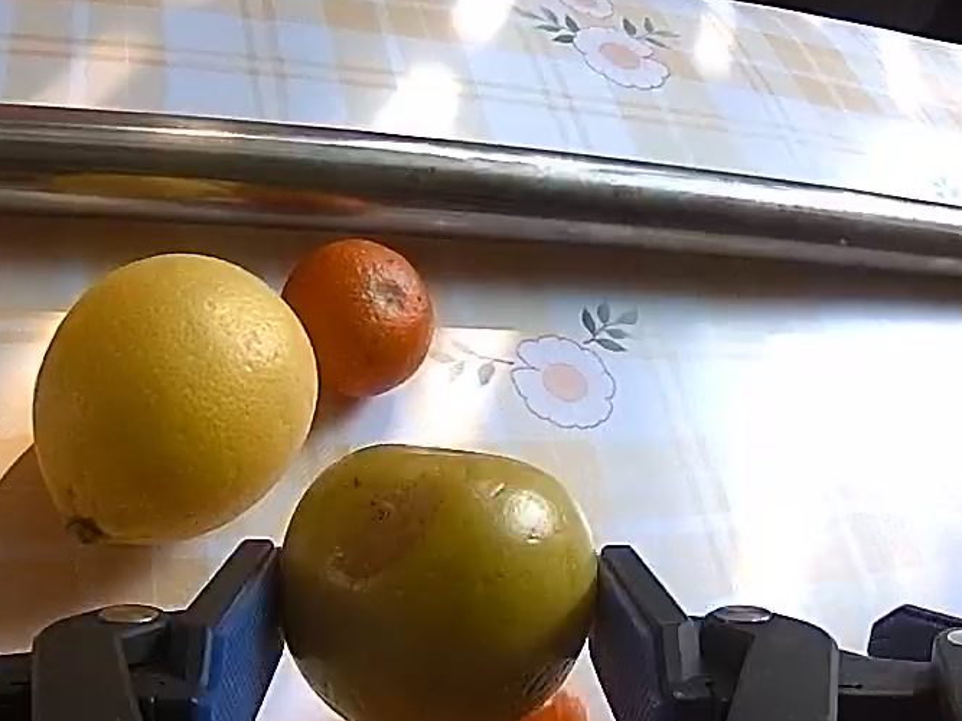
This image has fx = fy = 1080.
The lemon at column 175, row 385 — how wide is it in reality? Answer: 2.2 in
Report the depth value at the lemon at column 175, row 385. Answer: 7.7 in
